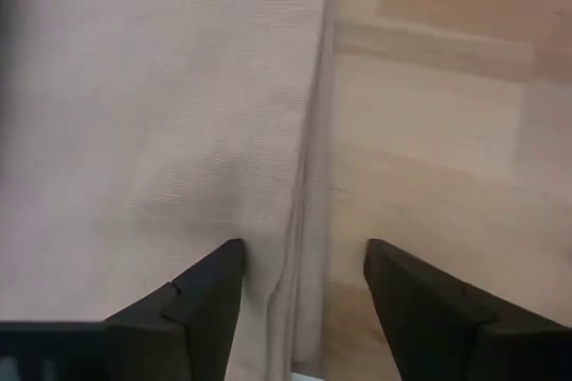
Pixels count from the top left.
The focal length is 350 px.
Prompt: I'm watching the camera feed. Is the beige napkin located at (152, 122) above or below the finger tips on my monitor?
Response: above

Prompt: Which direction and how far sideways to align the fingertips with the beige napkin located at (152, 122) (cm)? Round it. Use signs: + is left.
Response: 5

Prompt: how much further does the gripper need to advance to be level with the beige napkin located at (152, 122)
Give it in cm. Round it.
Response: 2

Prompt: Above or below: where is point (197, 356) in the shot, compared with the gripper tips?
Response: below

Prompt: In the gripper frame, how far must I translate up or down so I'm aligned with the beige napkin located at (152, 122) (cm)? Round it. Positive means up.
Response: 4

